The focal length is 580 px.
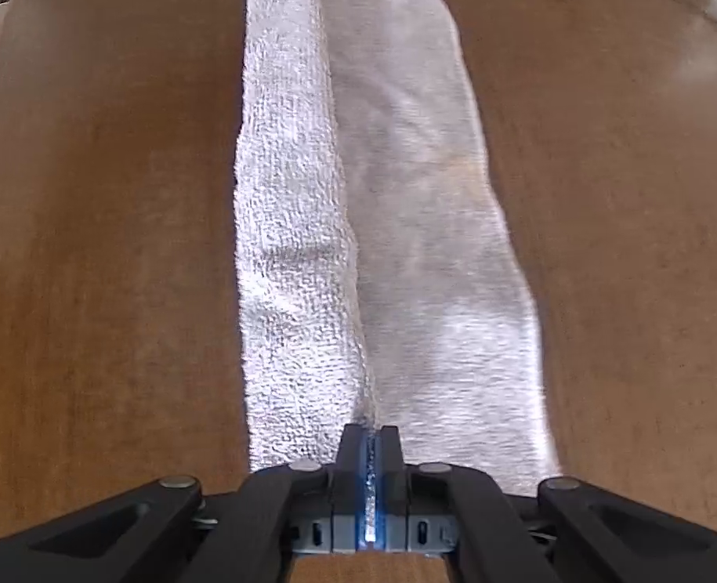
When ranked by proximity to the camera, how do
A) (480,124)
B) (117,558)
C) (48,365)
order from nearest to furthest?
(117,558) → (48,365) → (480,124)

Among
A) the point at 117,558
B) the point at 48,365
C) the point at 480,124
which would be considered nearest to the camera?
the point at 117,558

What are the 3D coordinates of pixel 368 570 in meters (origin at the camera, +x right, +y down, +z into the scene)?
(0.003, 0.096, 0.186)

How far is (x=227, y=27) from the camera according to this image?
276mm

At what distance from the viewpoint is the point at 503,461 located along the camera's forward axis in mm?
204

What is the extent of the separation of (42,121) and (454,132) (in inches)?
7.83

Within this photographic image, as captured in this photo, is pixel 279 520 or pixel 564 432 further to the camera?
pixel 564 432

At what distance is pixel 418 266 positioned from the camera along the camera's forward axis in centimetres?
23.1

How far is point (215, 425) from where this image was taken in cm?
20.2

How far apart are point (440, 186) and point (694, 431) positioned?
0.503 feet

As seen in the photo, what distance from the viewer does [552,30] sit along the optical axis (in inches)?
11.67

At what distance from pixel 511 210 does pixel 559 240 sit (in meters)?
0.025

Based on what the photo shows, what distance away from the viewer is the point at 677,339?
22.9 cm

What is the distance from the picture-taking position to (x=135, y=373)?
206 millimetres

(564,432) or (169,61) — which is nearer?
(564,432)

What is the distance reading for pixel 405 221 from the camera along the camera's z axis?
0.239m

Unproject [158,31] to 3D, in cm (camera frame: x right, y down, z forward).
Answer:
(-10.6, -13.7, 27.4)

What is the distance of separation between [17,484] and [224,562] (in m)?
0.171

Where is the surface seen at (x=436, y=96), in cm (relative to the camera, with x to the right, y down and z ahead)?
(3.7, -9.3, 26.6)

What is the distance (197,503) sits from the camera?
0.268 feet

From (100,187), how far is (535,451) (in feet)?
0.688

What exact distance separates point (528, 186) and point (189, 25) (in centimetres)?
19.1

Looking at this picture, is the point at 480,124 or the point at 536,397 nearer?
the point at 536,397
